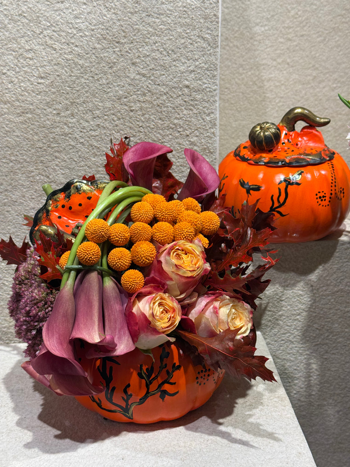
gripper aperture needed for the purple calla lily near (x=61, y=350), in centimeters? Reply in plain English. The purple calla lily near (x=61, y=350): about 6.3 centimeters.
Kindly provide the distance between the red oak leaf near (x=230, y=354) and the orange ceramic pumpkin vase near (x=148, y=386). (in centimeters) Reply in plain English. Estimated: 12.0 centimeters.
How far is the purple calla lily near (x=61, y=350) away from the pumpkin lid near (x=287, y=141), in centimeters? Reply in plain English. It's about 60.6 centimeters.
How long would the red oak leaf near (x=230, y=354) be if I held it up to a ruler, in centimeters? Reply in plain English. Somewhere around 13.8 centimeters.
